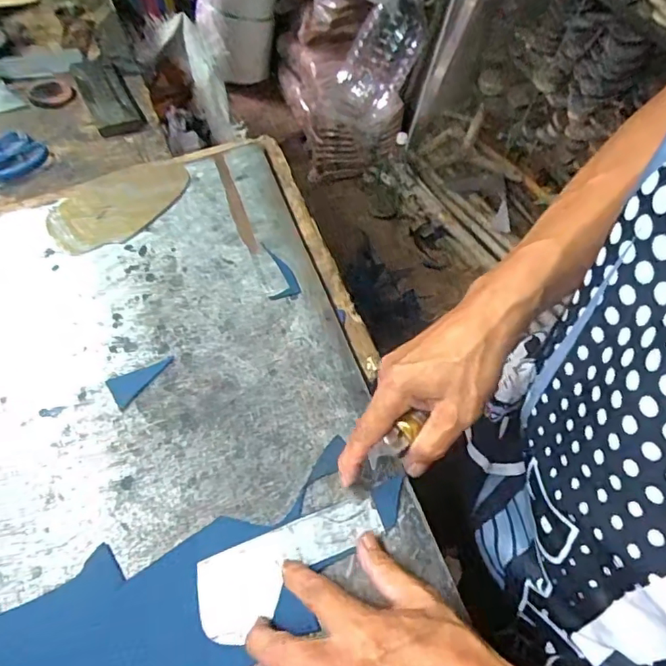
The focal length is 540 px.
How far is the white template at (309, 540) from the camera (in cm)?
37.0
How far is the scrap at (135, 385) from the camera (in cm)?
44.6
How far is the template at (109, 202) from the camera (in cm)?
54.5
